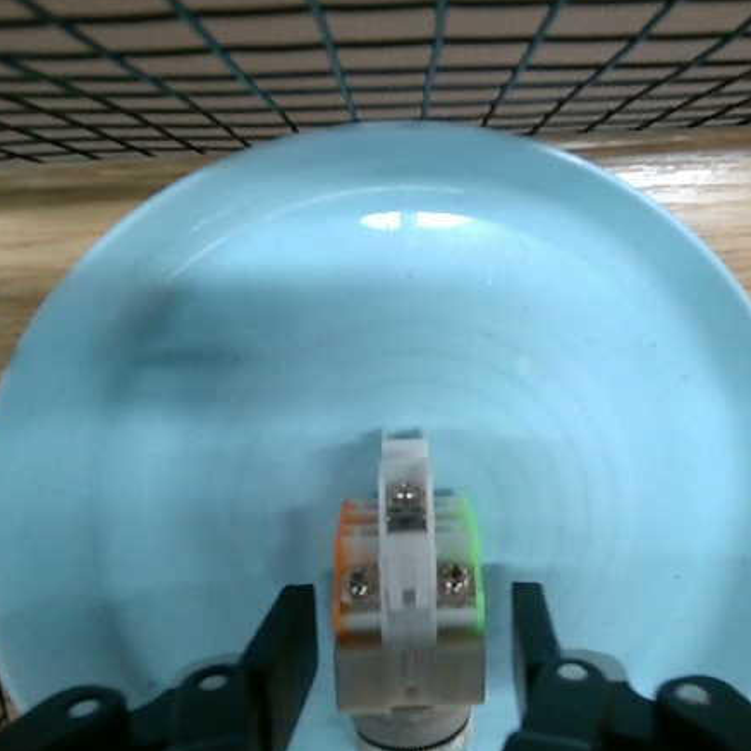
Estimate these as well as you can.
Is the plate at (325, 291) at a distance of less than 6.9 in from the tips of the gripper fingers? yes
